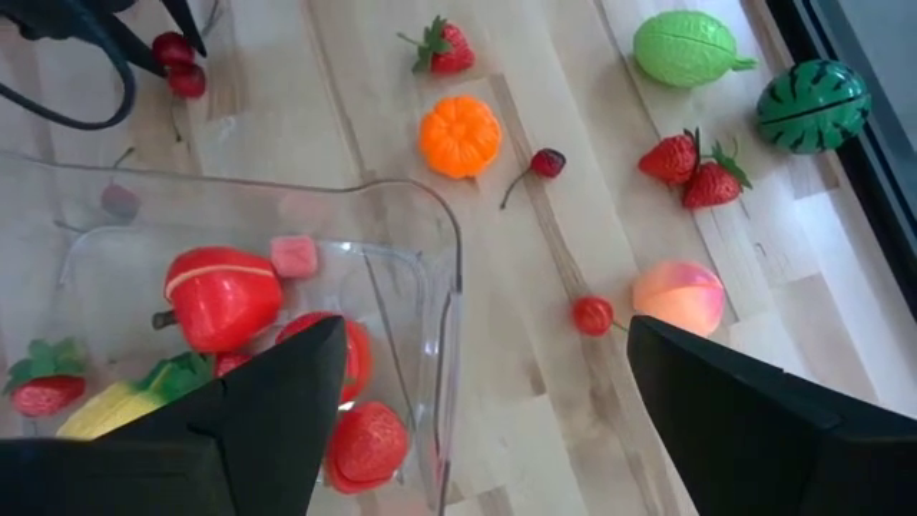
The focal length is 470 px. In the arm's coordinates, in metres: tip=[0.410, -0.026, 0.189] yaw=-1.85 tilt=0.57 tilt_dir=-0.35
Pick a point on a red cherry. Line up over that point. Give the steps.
Red cherry: at (174, 52)
Where the gripper would land: (458, 350)
Gap right in the image ~ -0.187 m
Gap up in the image ~ 0.187 m
Image right, in the arm's axes = (cos(yaw), sin(yaw)) = (cos(-1.85), sin(-1.85)) = (-0.276, -0.961)
Image up, in the arm's axes = (-sin(yaw), cos(yaw)) = (0.961, -0.276)
Move = gap right * image right + gap up * image up = -0.187 * (-0.276, -0.961) + 0.187 * (0.961, -0.276) = (0.231, 0.128) m
Goal = tip + move = (0.410, -0.026) + (0.231, 0.128) = (0.641, 0.102) m
Distance to move = sqrt(0.231**2 + 0.128**2) = 0.264 m
Lined up before moving (within 0.02 m)? 0.264 >= 0.02, so no
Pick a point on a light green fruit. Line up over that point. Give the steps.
Light green fruit: at (685, 56)
Where the gripper would land: (458, 350)
Gap right in the image ~ 0.150 m
Gap up in the image ~ 0.194 m
Image right, in the arm's axes = (cos(yaw), sin(yaw)) = (cos(-1.85), sin(-1.85)) = (-0.276, -0.961)
Image up, in the arm's axes = (-sin(yaw), cos(yaw)) = (0.961, -0.276)
Move = gap right * image right + gap up * image up = 0.150 * (-0.276, -0.961) + 0.194 * (0.961, -0.276) = (0.145, -0.198) m
Goal = tip + move = (0.410, -0.026) + (0.145, -0.198) = (0.555, -0.224) m
Distance to move = sqrt(0.145**2 + (-0.198)**2) = 0.245 m
Lined up before moving (within 0.02 m)? 0.245 >= 0.02, so no
